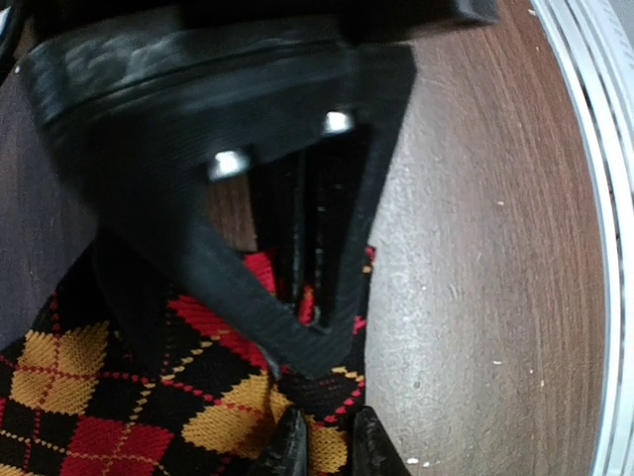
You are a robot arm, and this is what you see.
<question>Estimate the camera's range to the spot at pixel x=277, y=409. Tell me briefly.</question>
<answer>I'd say 9.2 centimeters.</answer>
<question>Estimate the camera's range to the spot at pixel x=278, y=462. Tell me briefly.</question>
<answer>I'd say 6.3 centimeters.</answer>
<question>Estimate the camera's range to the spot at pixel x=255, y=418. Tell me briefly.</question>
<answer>I'd say 9.1 centimeters.</answer>
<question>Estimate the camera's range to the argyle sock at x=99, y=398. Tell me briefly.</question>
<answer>I'd say 8.3 centimeters.</answer>
